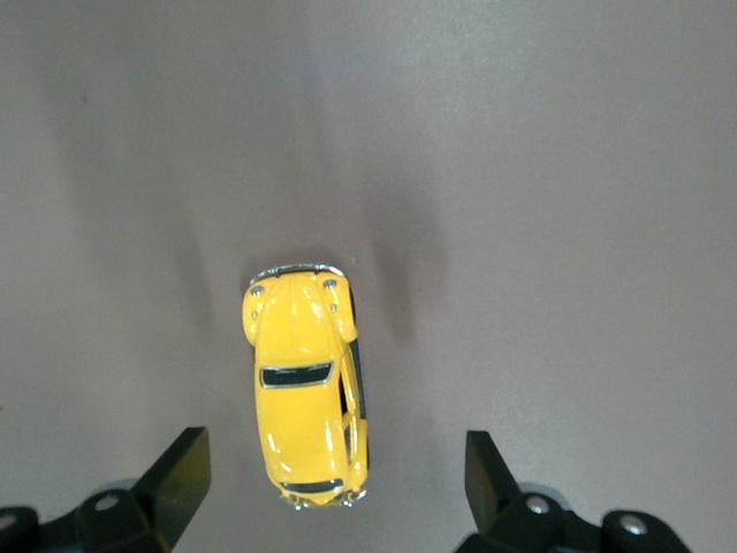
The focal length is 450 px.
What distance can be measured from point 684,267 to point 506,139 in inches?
3.75

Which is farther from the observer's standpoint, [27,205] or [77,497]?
[77,497]

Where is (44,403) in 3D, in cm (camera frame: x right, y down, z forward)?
(-15.5, 6.0, 20.9)

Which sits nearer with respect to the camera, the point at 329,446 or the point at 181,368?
the point at 329,446

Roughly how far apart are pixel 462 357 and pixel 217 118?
148mm

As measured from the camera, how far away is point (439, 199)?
189 millimetres

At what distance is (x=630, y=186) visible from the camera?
18.6cm

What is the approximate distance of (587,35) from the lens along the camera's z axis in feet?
0.58

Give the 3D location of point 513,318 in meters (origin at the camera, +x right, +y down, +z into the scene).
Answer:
(0.062, 0.018, 0.196)

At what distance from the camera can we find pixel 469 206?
0.621ft

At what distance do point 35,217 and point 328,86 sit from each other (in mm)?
142

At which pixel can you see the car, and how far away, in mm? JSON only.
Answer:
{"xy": [305, 379], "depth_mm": 172}

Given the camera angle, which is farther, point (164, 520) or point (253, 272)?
point (253, 272)

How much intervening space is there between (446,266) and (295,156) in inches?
3.15

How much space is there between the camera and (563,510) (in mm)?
104

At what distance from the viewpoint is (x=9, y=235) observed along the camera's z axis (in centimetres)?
19.8

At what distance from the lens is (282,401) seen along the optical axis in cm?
17.2

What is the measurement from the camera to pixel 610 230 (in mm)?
189
